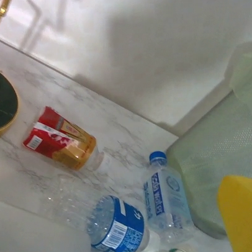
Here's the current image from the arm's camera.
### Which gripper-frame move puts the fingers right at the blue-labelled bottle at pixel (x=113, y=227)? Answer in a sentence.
Using the gripper's own axes, the move from the fingertips to the blue-labelled bottle at pixel (x=113, y=227) is 2.1 centimeters right, 17.6 centimeters down and 10.5 centimeters forward.

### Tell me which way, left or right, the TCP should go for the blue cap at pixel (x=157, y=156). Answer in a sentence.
In this image, the blue cap at pixel (x=157, y=156) sits on the gripper's right.

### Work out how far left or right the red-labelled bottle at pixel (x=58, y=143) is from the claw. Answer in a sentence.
The off-center distance of the red-labelled bottle at pixel (x=58, y=143) from the gripper centerline is 5.1 centimeters left.

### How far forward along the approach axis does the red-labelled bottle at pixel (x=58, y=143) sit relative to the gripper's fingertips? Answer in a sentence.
Only counting the approach direction, the red-labelled bottle at pixel (x=58, y=143) is forward of the fingertip plane by 19.4 centimeters.

